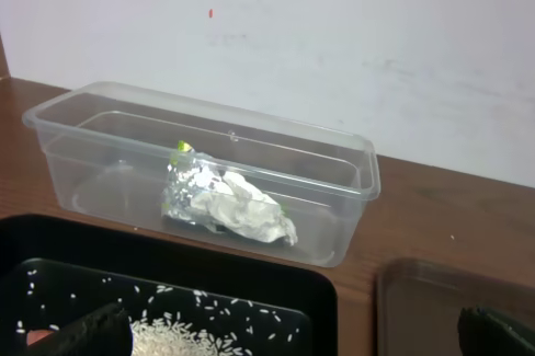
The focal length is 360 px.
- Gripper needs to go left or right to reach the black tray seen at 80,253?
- That's left.
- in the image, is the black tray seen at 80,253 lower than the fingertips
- No.
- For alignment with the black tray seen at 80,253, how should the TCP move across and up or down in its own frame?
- It's 17.7 cm left and 9.9 cm down in the gripper's frame.
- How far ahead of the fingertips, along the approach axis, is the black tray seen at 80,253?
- 17.2 cm forward.
